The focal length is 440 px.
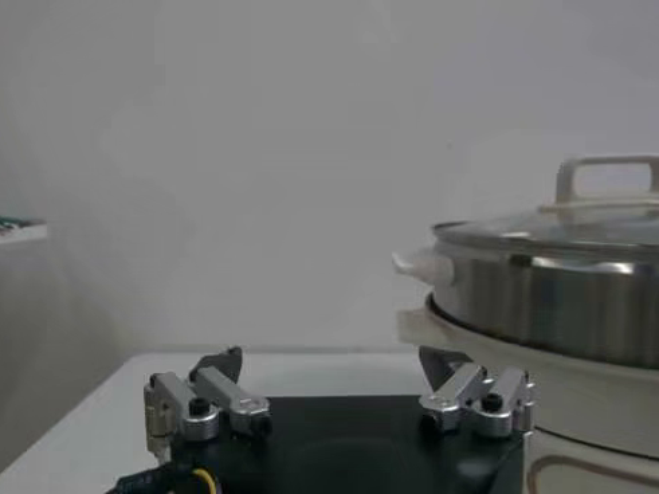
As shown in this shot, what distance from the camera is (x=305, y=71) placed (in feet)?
2.160

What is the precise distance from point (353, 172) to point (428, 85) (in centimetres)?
17.0

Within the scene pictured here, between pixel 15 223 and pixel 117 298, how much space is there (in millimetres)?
213

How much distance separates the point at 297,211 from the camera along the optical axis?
2.249 feet

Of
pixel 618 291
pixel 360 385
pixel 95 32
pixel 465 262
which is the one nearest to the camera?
pixel 618 291

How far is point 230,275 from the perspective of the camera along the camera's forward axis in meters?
0.692

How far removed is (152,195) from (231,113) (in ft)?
0.578

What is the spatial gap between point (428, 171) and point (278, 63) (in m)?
0.278

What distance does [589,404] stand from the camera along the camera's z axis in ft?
0.921

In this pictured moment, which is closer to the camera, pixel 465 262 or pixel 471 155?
pixel 465 262

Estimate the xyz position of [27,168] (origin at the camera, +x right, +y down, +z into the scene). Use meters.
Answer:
(-0.470, -0.122, 0.661)

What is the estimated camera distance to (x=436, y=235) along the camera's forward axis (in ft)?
1.311

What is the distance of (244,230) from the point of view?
0.685 metres

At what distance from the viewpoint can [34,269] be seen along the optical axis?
67.7 cm

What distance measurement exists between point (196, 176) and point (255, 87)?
0.161 metres

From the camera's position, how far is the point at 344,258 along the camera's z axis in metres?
0.697

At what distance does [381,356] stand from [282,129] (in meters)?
0.382

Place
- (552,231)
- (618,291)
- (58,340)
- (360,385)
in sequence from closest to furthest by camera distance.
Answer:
(618,291) < (552,231) < (360,385) < (58,340)

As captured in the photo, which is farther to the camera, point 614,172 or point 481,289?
point 614,172

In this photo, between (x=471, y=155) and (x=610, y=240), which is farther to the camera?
(x=471, y=155)

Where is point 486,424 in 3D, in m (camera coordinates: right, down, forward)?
(0.054, 0.062, 0.154)

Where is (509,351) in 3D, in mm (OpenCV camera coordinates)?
(124, 72, 309)

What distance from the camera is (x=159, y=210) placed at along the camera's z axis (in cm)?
67.6
